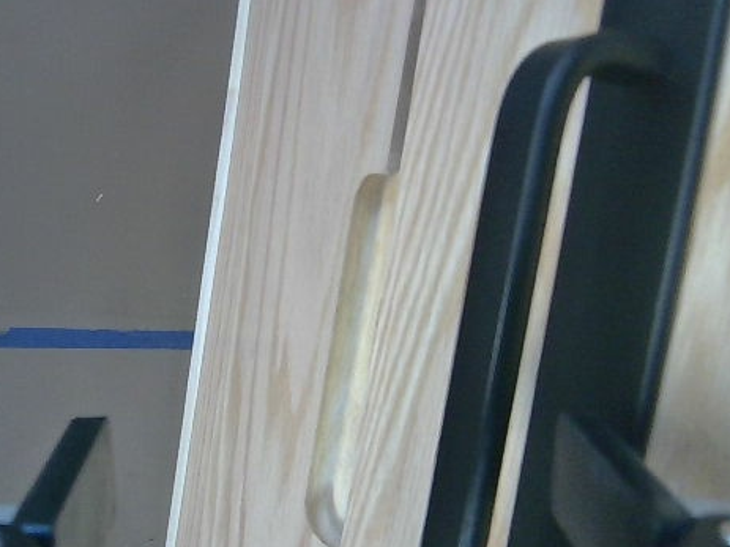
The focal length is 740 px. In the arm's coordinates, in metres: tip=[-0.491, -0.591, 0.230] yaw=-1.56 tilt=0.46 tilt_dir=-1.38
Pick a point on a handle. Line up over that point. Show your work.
Handle: at (519, 339)
Going straight down, the gripper lands at: (111, 289)
Offset right in the picture ≈ 0.021 m
Offset up in the picture ≈ 0.026 m (measured parallel to the ground, though from here the point appears below the landing spot)
Picture right, in the arm's axes = (cos(yaw), sin(yaw)) = (cos(-1.56), sin(-1.56)) = (0.011, -1.000)
Picture up, in the arm's axes = (-sin(yaw), cos(yaw)) = (1.000, 0.011)
Move = offset right · picture right + offset up · picture up = 0.021 · (0.011, -1.000) + 0.026 · (1.000, 0.011) = (0.026, -0.021) m
Goal = tip + move = (-0.491, -0.591) + (0.026, -0.021) = (-0.465, -0.612) m
Distance to move = √(0.026² + (-0.021)²) = 0.033 m
Lined up to begin with (within 0.02 m)? 0.033 ≥ 0.02, so no
